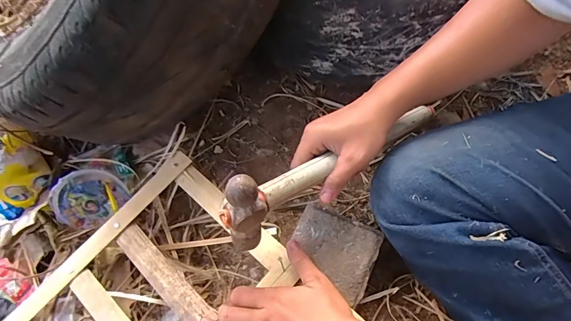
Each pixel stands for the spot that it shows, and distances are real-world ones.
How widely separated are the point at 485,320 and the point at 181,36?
0.42 metres

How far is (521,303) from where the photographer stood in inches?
12.37

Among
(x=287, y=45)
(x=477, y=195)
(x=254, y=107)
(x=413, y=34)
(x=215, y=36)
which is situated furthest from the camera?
(x=254, y=107)

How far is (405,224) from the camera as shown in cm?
35.0

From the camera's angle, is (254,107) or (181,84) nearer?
(181,84)

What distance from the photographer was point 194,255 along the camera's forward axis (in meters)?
0.49

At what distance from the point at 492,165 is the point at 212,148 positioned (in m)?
0.39

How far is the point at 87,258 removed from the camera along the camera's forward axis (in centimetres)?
44.4

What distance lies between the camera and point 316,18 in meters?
0.46

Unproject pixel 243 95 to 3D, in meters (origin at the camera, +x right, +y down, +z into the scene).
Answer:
(-0.069, -0.109, 0.601)

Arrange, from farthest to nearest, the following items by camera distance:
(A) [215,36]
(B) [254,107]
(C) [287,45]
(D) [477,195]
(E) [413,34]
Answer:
(B) [254,107], (C) [287,45], (E) [413,34], (A) [215,36], (D) [477,195]

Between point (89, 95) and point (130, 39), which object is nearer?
point (130, 39)

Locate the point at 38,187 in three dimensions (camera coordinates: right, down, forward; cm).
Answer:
(-38.3, 4.3, 56.8)

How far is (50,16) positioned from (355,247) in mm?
383

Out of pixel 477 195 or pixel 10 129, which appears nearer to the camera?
pixel 477 195

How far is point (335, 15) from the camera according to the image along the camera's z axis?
1.454 ft

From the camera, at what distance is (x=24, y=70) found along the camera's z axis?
0.38 meters

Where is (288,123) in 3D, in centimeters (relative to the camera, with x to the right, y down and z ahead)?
(0.7, -5.7, 56.3)

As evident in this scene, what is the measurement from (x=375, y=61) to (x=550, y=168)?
0.827 feet

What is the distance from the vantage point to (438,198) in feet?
1.10

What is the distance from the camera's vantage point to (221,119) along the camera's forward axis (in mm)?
593

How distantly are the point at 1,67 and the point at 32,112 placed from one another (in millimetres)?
59

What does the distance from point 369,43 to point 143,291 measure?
438mm
